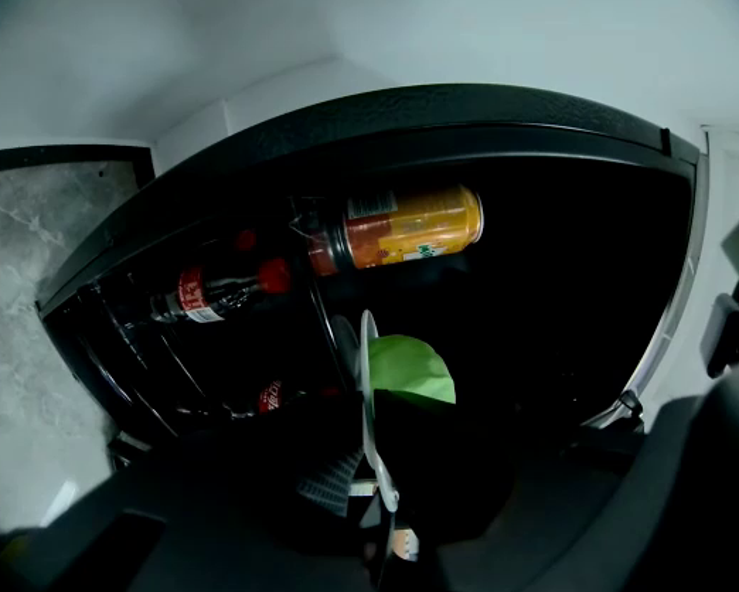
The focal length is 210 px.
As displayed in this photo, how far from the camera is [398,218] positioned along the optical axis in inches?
5.91

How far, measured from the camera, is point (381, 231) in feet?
0.498

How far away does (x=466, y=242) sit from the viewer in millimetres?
166

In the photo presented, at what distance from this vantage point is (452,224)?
0.506 feet

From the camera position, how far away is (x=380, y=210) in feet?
0.487

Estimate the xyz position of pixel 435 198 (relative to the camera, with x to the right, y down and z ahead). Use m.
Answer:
(0.051, -0.074, 0.150)

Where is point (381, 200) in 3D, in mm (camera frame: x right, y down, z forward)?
(9, -71, 149)

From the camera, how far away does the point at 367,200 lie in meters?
0.149

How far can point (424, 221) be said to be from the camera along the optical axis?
0.152 m

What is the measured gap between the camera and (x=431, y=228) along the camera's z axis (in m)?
0.153

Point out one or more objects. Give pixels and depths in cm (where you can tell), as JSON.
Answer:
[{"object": "plate", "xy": [368, 390]}, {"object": "orange drink bottle", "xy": [404, 228], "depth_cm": 15.2}, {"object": "cabbage", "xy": [411, 368]}, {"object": "cola bottle", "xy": [210, 295]}]
